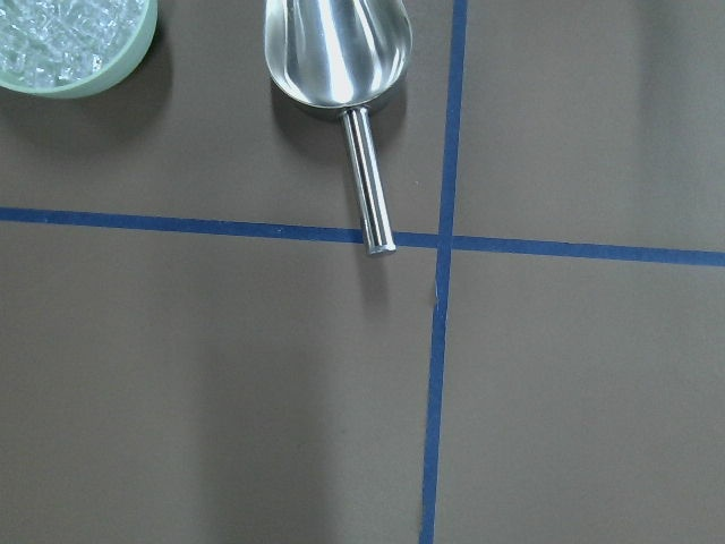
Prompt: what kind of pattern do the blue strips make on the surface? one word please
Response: grid

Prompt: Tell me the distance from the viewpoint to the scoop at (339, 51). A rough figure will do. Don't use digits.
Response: thirty-six centimetres

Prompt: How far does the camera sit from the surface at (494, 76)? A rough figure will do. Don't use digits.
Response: thirty-eight centimetres

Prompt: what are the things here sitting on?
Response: a grey surface with blue lines

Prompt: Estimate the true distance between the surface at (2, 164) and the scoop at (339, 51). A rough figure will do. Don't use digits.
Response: twenty-six centimetres

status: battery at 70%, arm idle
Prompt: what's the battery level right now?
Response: the battery is at 70%.

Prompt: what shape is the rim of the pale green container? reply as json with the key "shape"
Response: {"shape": "round"}

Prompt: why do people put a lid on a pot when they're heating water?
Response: it traps the heat so the water boils faster.

